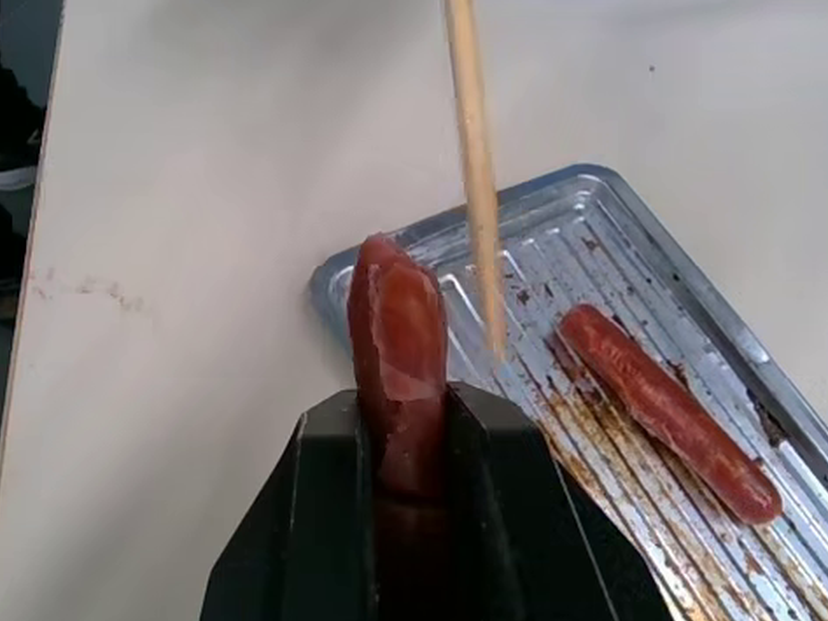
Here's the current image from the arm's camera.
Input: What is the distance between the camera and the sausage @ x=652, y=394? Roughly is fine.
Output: The sausage @ x=652, y=394 sits 23 cm from the camera.
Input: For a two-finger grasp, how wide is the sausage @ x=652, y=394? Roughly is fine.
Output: In reality, the sausage @ x=652, y=394 is 2 cm wide.
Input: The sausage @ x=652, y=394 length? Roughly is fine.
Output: The span of the sausage @ x=652, y=394 along its longest direction is 9 cm.
